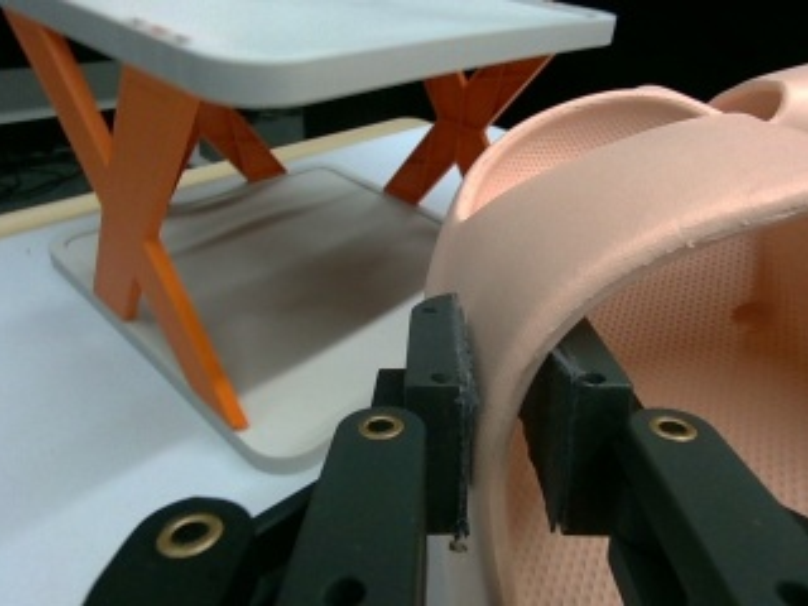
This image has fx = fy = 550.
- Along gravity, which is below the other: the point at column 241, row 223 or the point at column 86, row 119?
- It's the point at column 241, row 223.
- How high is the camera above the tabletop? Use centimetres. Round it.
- It's 21 cm up.
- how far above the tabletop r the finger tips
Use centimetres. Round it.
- I'd estimate 14 cm.
